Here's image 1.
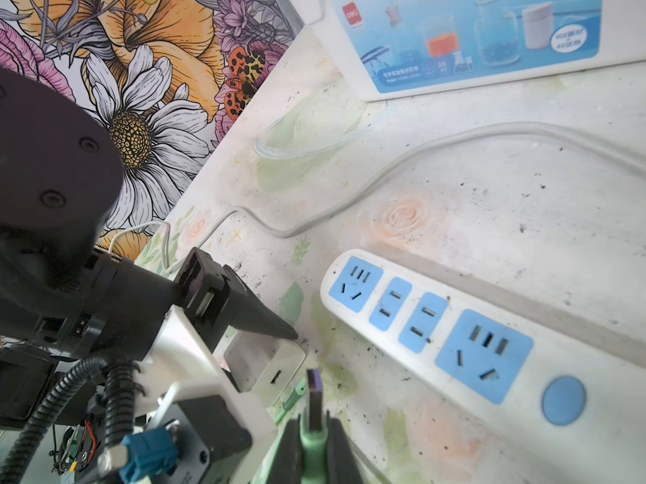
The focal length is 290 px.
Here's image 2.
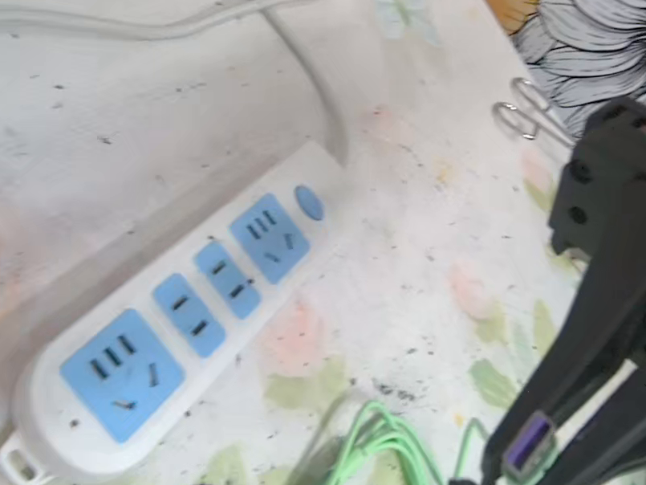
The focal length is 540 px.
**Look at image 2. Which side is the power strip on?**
Left

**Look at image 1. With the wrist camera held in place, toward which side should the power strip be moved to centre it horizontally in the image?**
Left

